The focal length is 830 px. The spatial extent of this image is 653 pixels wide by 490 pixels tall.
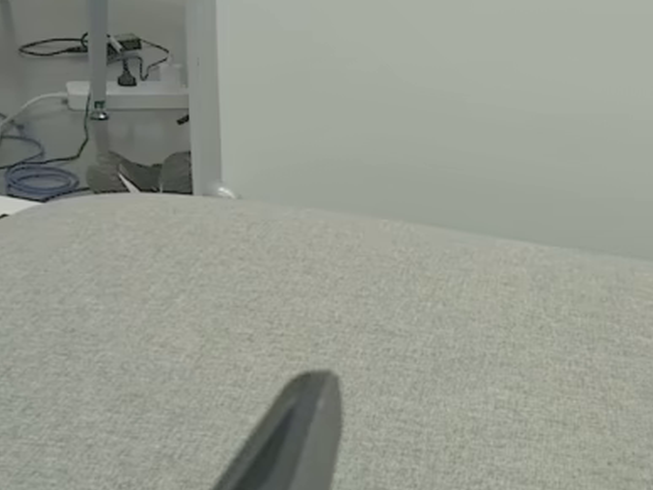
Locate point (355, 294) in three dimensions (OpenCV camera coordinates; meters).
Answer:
(0.015, 0.025, 0.420)

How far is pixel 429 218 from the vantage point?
78.4 centimetres

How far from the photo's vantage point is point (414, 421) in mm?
325

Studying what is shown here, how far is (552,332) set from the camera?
1.270 ft

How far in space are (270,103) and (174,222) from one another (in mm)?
314

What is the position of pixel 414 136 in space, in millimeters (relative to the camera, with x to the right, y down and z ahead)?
(81, -98, 760)

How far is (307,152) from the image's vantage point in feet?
2.641

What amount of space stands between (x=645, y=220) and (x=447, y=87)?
212 millimetres

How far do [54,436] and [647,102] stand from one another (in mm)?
546

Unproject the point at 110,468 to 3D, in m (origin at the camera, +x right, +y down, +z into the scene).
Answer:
(-0.077, 0.081, 0.304)

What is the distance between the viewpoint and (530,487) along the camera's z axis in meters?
0.290

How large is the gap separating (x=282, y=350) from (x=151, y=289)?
8.8cm

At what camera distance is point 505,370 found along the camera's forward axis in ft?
1.168

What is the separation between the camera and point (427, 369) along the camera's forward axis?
358 mm

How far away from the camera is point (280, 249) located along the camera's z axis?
0.471 metres

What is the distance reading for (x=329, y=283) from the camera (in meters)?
0.431

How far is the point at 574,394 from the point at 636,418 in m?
0.028
